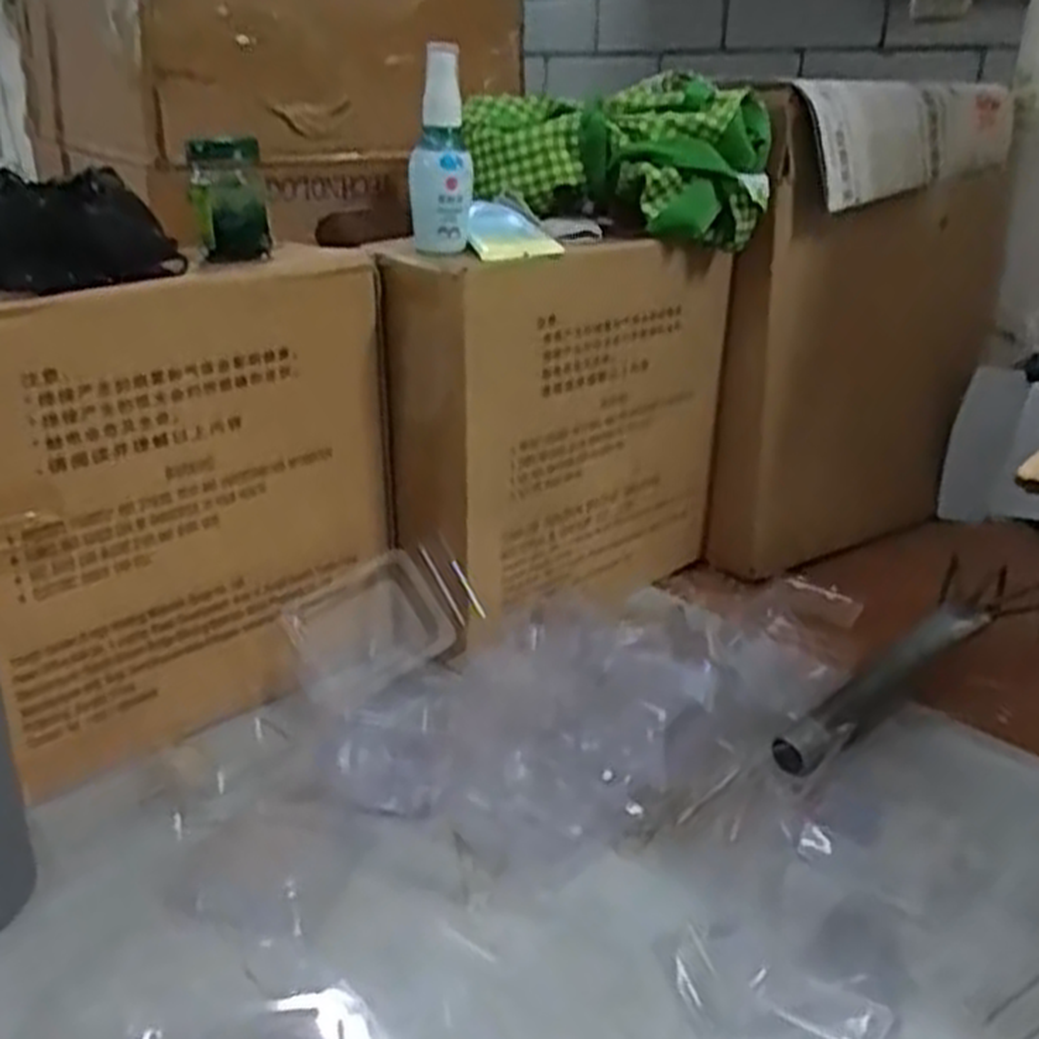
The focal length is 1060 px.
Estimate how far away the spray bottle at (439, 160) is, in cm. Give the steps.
Edges: (441, 42), (439, 254)
True size ≈ 12.9 cm
Size in the image = sqrt((441 - 439)^2 + (254 - 42)^2) = 212 px
Depth = focal length * true size / size in the image = 1060 * 12.9 / 212 = 64.5 cm
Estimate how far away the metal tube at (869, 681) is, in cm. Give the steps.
Edges: (779, 768), (976, 608)
True size ≈ 15.8 cm
Size in the image = sqrt((976 - 779)^2 + (768 - 608)^2) = 254 px
Depth = focal length * true size / size in the image = 1060 * 15.8 / 254 = 65.9 cm
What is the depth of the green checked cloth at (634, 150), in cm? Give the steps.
Edges: (463, 121), (768, 175)
True size ≈ 21.9 cm
Size in the image = sqrt((768 - 463)^2 + (175 - 121)^2) = 310 px
Depth = focal length * true size / size in the image = 1060 * 21.9 / 310 = 74.9 cm
